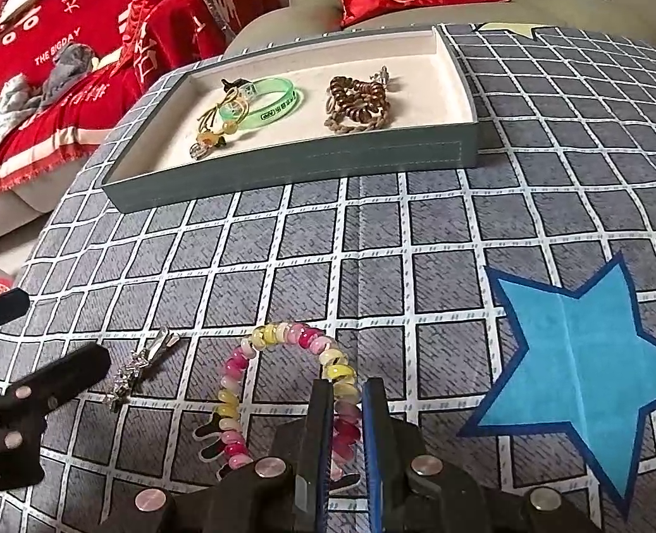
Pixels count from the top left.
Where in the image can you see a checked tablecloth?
column 417, row 241
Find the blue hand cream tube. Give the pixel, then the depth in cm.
I can't spot any blue hand cream tube.
